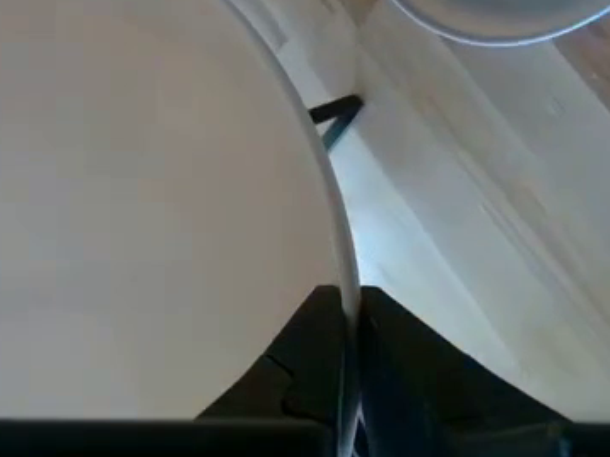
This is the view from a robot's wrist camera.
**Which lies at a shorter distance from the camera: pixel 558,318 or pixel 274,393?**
Pixel 274,393

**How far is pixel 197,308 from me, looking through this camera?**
13.2 centimetres

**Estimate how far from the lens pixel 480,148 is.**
31.2 centimetres

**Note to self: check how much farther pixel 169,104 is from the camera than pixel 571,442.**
8.6 centimetres

